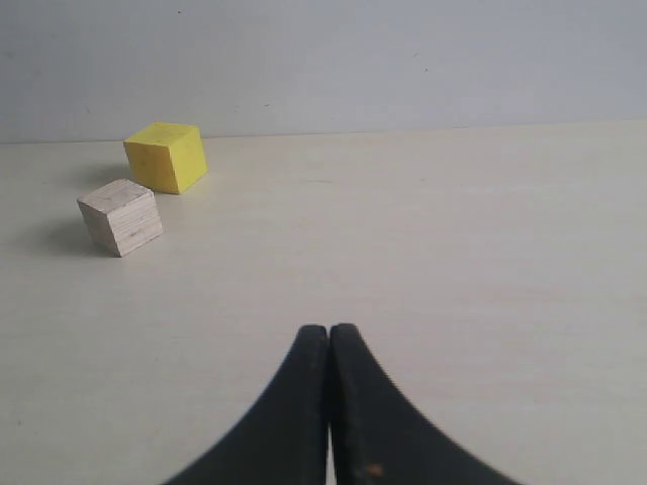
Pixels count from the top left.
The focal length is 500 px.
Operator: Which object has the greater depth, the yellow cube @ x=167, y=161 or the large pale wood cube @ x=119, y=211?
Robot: yellow cube
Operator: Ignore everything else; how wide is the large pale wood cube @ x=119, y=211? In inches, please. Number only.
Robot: 2.8
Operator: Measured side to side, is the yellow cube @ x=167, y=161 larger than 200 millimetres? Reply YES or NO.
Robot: NO
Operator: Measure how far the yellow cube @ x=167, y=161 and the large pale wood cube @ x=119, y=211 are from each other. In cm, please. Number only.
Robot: 11.0
